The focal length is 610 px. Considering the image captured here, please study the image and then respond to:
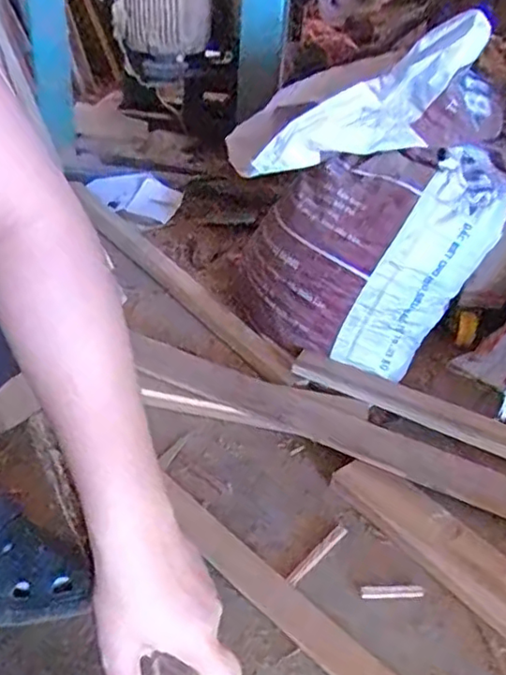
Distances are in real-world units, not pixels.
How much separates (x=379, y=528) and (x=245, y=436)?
8.23 inches

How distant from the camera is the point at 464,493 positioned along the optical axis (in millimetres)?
688

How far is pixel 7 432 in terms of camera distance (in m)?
0.70

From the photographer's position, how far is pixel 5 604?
50.1 centimetres

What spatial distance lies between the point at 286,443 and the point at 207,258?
495 millimetres

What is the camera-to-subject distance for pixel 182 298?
1.03 meters

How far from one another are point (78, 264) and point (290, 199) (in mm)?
571

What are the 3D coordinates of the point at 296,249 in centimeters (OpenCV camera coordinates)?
(6.2, -12.5, 86.2)

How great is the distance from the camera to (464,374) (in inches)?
36.66

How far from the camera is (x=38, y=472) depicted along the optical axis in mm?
707

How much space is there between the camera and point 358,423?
2.525ft

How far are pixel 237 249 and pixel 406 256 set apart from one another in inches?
19.33

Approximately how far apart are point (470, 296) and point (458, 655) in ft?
1.77

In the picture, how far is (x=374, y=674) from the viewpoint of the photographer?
0.53 m

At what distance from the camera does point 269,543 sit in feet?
2.16

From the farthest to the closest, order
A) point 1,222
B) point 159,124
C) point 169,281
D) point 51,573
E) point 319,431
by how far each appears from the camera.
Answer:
point 159,124 > point 169,281 > point 319,431 > point 51,573 > point 1,222

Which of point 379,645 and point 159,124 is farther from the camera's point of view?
point 159,124

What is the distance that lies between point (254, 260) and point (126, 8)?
70.2 centimetres

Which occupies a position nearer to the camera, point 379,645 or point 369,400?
point 379,645

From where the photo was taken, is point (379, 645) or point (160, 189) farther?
point (160, 189)

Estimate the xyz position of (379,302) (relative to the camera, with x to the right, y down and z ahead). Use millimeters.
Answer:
(172, -47, 827)

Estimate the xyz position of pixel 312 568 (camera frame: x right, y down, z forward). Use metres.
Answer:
(0.062, 0.239, 0.619)

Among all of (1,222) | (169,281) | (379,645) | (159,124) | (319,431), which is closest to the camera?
(1,222)
